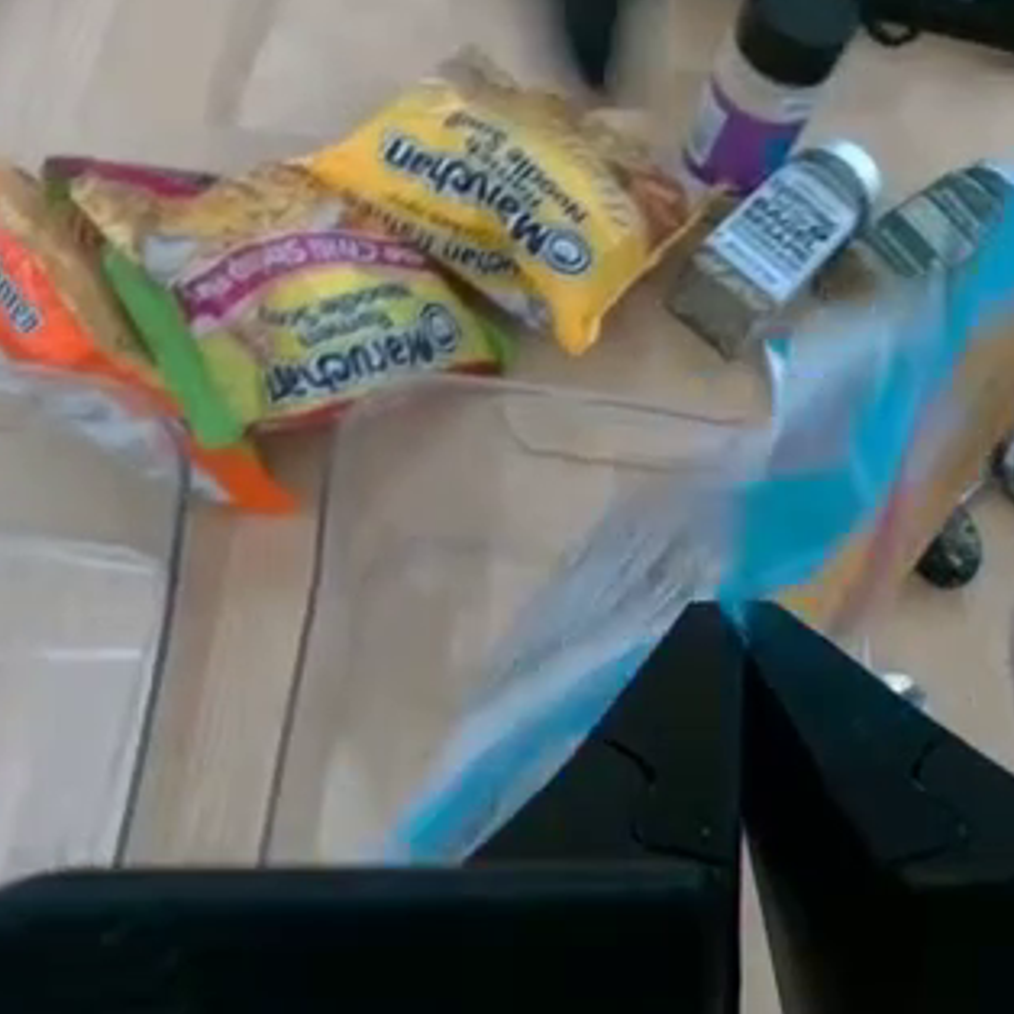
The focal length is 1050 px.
**Question:** If the black cap at x=799, y=20 tows the packet at x=521, y=188 behind it, which way is the pair heading in the image, right or left?
**Answer:** Right

**Question:** To touch the packet at x=521, y=188 and then the black cap at x=799, y=20, should the gripper travel to the left or right?
**Answer:** Right

